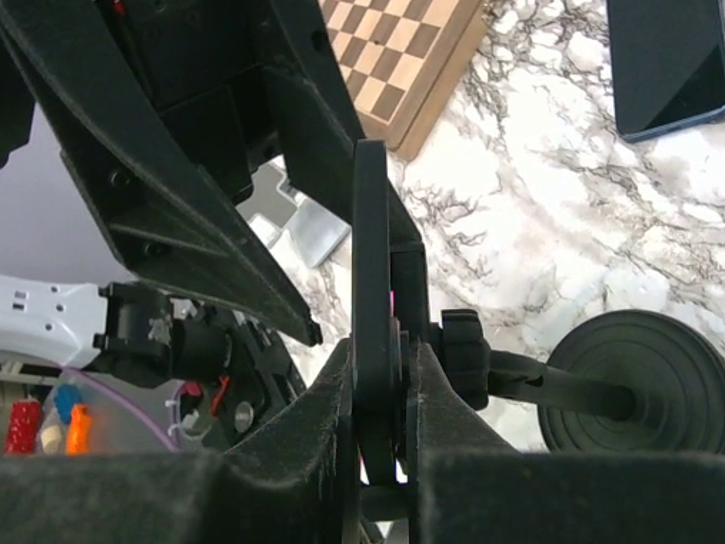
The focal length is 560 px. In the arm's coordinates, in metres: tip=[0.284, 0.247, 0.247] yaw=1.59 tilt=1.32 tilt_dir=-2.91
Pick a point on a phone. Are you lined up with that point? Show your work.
Phone: at (369, 246)
Spot straight below the gripper: (653, 423)
Offset right in the picture ≈ 0.020 m (measured parallel to the ground, though from here the point appears left of the landing spot)
Offset up in the picture ≈ 0.015 m
Picture right, in the arm's axes = (cos(yaw), sin(yaw)) = (cos(1.59), sin(1.59)) = (-0.019, 1.000)
Picture up, in the arm's axes = (-sin(yaw), cos(yaw)) = (-1.000, -0.019)
Move = offset right * picture right + offset up * picture up = 0.020 * (-0.019, 1.000) + 0.015 * (-1.000, -0.019) = (-0.015, 0.020) m
Goal = tip + move = (0.284, 0.247) + (-0.015, 0.020) = (0.269, 0.267) m
Length of the move = sqrt((-0.015)^2 + 0.020^2) = 0.025 m
Lined up (within 0.02 m)? 0.025 >= 0.02, so no
